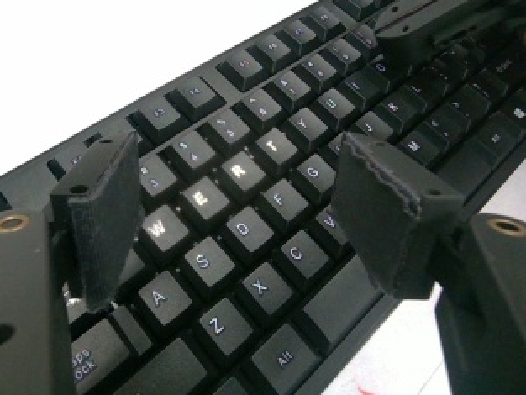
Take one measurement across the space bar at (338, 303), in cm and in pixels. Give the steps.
Real size ~ 1.5 cm
Endpoints: (323, 288), (356, 321)
Size in the image = sqrt((356 - 323)**2 + (321 - 288)**2) = 47 px
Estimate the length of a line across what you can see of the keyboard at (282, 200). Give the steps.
Real size ~ 13.1 cm
Endpoints: (206, 63), (361, 344)
Size in the image = sqrt((361 - 206)**2 + (344 - 63)**2) = 321 px
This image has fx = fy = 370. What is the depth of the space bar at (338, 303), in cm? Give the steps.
Distance = focal length * real size / size in the image = 370 * 1.5 / 47 = 11.8 cm
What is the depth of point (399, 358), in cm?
13.5
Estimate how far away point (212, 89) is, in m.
0.16
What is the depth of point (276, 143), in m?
0.15
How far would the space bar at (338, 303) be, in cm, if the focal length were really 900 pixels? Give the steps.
Distance = focal length * real size / size in the image = 900 * 1.5 / 47 = 28.7 cm
